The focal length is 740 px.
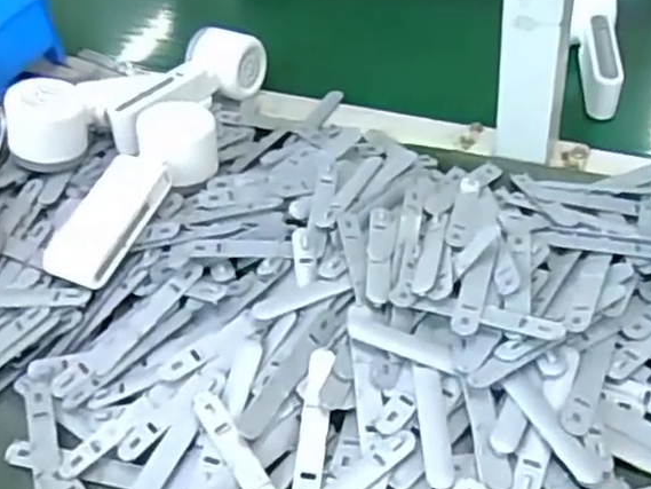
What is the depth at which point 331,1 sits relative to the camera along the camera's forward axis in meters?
2.018

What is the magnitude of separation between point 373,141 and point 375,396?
10.45 inches

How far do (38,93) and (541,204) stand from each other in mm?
387

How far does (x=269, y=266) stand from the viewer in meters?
0.486

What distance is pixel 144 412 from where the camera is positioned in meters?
0.435

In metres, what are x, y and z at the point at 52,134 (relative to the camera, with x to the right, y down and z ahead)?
(-0.212, -0.085, 0.576)

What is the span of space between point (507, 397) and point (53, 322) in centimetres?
29.3

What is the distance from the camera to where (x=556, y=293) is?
0.449 metres

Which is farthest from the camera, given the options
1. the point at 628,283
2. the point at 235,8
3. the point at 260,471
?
the point at 235,8

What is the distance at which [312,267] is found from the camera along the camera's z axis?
0.487 meters

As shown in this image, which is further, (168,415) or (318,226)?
(318,226)

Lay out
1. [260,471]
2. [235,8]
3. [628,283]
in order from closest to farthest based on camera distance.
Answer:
[260,471] → [628,283] → [235,8]

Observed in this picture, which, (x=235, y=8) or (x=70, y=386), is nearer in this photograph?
(x=70, y=386)

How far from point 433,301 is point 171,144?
0.235 meters

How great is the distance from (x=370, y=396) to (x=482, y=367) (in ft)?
0.214

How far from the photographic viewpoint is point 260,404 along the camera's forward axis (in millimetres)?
414

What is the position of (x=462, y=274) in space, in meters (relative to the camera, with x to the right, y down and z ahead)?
(0.084, 0.018, 0.456)

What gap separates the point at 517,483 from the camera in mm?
385

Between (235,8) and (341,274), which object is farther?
(235,8)

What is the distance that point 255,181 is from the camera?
0.554 meters

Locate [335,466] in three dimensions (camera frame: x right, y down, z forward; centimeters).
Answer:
(0.6, 12.2, 40.7)

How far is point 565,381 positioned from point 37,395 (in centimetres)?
31.5

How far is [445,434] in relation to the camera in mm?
399
